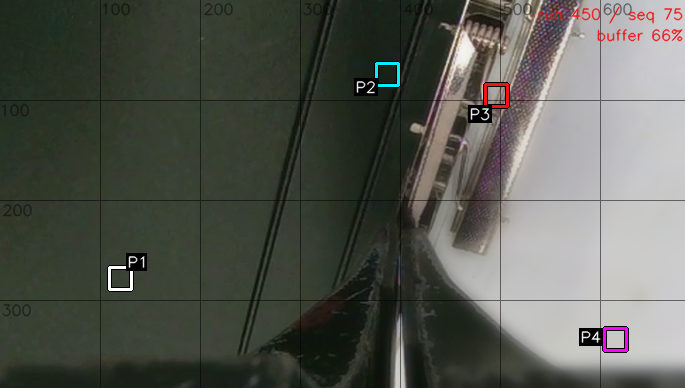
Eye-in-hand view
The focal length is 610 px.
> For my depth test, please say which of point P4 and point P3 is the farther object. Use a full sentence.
In this photo, of point P4 and point P3, the more distant one is point P4.
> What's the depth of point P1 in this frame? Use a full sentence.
Looking through the camera, point P1 is about 17.0 centimetres away.
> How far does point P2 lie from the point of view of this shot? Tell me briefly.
The depth of point P2 is 14.0 centimetres.
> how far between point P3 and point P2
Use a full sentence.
A string stretched from point P3 to point P2 would measure 2.6 centimetres.
